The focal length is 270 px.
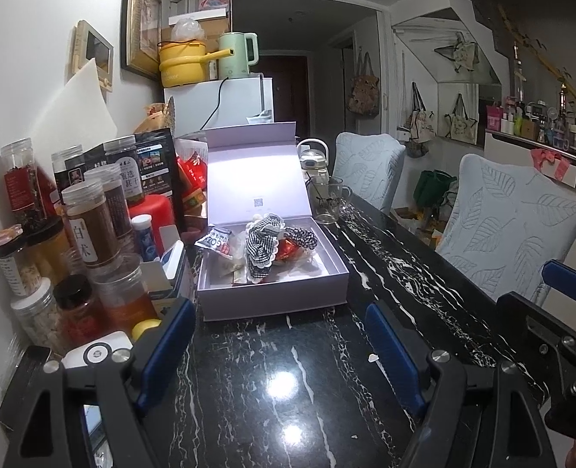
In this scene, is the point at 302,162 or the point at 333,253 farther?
the point at 302,162

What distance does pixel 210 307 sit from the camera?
0.360 meters

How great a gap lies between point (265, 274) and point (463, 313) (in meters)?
0.344

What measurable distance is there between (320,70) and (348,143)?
309.3 cm

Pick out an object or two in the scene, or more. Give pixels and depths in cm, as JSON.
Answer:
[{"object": "open lavender box", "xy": [274, 298], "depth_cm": 37.3}]

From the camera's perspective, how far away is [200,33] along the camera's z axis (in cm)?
87.7

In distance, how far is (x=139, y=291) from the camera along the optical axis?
0.305m

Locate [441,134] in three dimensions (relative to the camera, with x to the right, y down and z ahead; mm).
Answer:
(1491, -952, 2120)

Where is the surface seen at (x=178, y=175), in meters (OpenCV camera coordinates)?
(-0.237, -0.128, 0.533)

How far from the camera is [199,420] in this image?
8.75 inches

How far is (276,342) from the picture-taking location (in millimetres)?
335

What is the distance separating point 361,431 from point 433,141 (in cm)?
254.9

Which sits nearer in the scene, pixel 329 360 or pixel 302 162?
pixel 329 360

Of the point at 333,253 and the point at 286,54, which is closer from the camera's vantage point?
the point at 333,253

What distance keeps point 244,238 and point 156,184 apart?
0.219m

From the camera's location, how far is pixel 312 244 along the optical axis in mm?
466

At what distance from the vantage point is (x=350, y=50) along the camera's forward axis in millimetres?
2636

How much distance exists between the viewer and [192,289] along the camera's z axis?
42.2 cm
